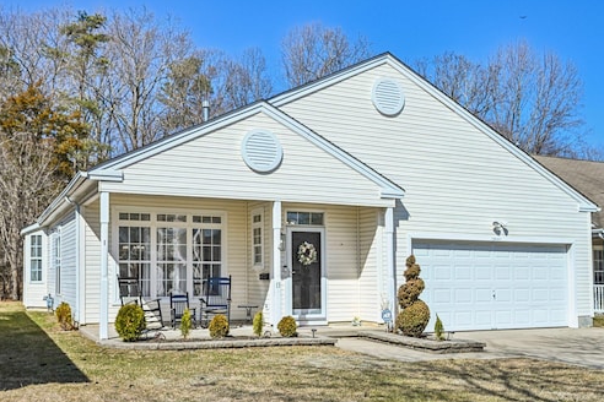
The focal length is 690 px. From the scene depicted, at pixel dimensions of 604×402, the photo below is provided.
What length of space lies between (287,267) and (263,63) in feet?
80.3

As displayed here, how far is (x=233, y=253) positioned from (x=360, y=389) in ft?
25.7

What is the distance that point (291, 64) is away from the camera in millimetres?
35186

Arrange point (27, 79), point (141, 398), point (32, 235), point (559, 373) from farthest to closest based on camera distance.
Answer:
point (27, 79) → point (32, 235) → point (559, 373) → point (141, 398)

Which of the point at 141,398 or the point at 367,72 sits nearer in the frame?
the point at 141,398

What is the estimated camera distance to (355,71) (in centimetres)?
1579

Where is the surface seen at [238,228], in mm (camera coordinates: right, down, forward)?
(-1412, 620, 15424)

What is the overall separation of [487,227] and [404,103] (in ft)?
11.7

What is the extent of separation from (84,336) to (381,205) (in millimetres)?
6418

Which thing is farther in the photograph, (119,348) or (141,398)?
(119,348)

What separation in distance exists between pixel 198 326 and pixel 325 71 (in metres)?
22.8

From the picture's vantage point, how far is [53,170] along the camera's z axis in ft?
91.0

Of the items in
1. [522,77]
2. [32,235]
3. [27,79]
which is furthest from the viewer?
[522,77]

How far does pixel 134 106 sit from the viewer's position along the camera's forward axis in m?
32.6

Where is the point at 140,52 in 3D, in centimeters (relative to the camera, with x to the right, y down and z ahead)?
(-771, -713, 3340)

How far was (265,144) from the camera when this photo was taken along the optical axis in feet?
43.5

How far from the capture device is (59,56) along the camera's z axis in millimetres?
31553

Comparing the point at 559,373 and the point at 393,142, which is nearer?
the point at 559,373

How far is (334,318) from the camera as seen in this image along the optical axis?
15108 mm

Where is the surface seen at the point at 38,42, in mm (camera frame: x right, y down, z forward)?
(-11700, -7066, 31259)

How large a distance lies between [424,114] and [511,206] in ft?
10.3

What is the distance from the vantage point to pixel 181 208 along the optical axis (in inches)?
584

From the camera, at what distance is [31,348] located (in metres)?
11.4
